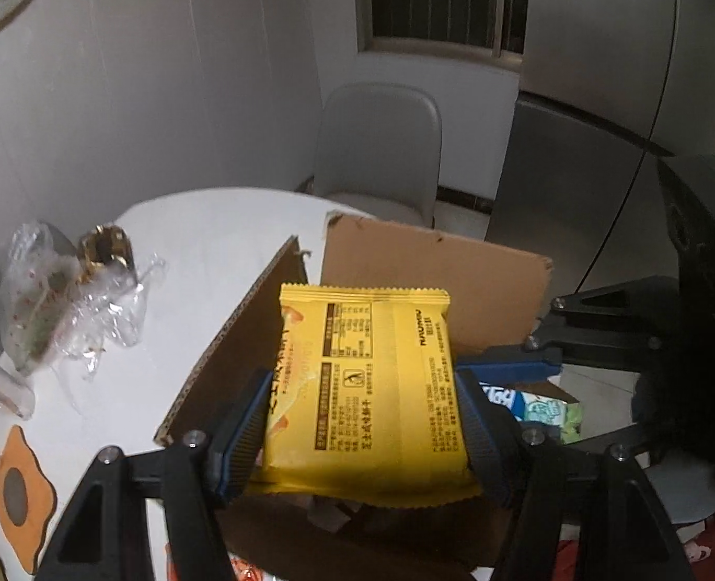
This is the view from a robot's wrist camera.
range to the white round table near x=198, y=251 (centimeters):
45.7
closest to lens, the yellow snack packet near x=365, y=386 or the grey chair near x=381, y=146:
yellow snack packet
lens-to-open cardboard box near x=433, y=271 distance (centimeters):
19.4
